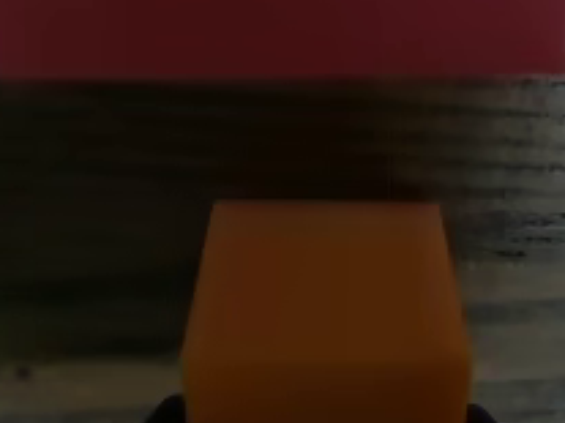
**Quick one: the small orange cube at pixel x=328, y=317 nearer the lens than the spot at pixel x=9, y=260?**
yes

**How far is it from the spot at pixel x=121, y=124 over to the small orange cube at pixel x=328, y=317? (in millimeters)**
approx. 32 mm

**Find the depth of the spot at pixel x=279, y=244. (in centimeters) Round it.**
approx. 9 cm

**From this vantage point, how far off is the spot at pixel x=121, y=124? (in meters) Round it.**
approx. 0.10 m

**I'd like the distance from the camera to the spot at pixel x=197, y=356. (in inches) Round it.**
approx. 3 in

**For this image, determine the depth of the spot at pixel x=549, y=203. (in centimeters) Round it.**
approx. 10 cm

